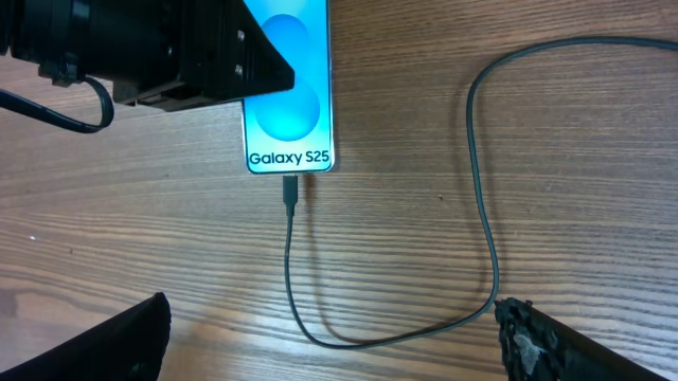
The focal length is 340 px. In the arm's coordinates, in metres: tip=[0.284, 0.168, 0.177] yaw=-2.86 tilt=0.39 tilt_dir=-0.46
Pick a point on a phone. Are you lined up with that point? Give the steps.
Phone: at (288, 128)
Where the gripper would land: (407, 196)
Gap right in the picture: about -0.093 m
Gap up in the picture: about 0.053 m
Picture right, in the arm's axes = (cos(yaw), sin(yaw)) = (cos(-2.86), sin(-2.86)) = (-0.961, -0.278)
Picture up, in the arm's axes = (-sin(yaw), cos(yaw)) = (0.278, -0.961)
Move = gap right * picture right + gap up * picture up = -0.093 * (-0.961, -0.278) + 0.053 * (0.278, -0.961) = (0.104, -0.025) m
Target = tip + move = (0.284, 0.168) + (0.104, -0.025) = (0.388, 0.143) m
Length of the move = sqrt(0.104^2 + (-0.025)^2) = 0.107 m
Lined up (within 0.02 m)? 0.107 >= 0.02, so no
